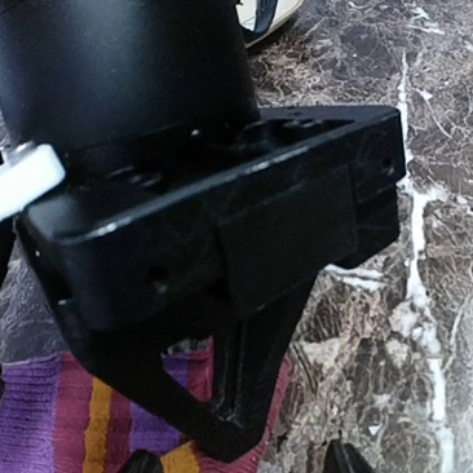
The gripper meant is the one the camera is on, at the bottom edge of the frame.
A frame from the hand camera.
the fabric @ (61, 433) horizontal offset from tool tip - Left by 7 centimeters.
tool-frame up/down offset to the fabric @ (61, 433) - Down by 5 centimeters.
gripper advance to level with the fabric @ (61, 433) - 5 centimeters.
